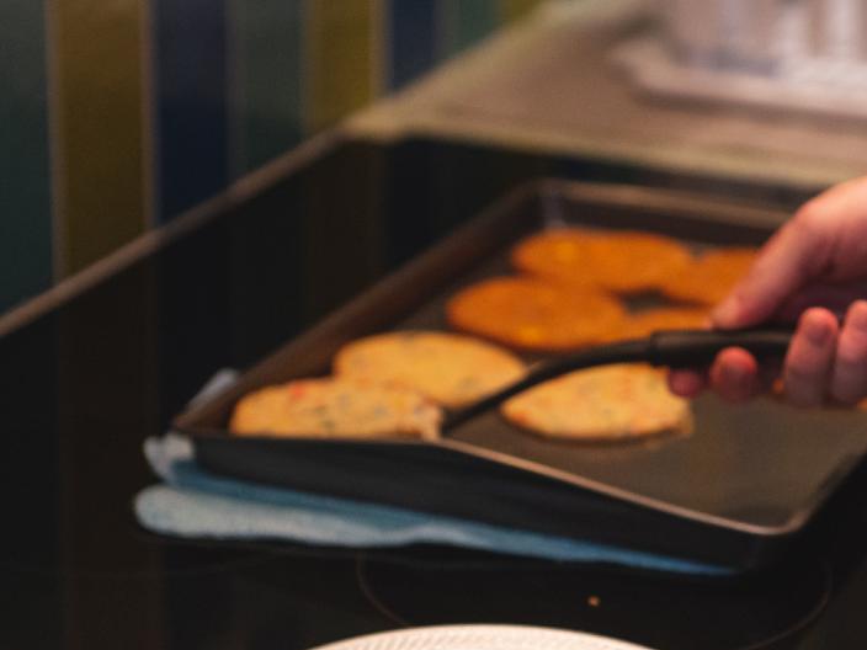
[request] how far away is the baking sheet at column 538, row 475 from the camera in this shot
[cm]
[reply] 110.7cm
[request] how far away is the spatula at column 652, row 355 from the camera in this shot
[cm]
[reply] 116.1cm
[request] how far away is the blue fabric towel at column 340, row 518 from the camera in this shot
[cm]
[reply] 113.9cm
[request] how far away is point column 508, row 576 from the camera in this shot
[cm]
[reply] 111.3cm
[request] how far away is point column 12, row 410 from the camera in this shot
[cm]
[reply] 123.7cm
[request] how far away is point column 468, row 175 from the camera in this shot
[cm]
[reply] 157.8cm
